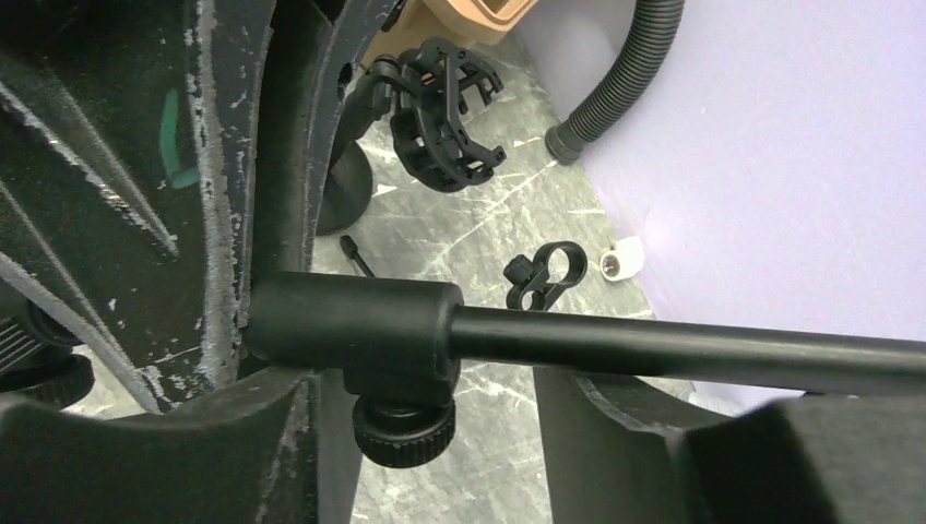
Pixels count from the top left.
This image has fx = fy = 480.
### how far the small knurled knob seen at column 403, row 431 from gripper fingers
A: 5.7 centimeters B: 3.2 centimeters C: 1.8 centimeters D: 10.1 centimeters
A

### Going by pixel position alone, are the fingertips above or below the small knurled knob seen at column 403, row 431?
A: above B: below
A

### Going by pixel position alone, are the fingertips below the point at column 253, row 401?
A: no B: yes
A

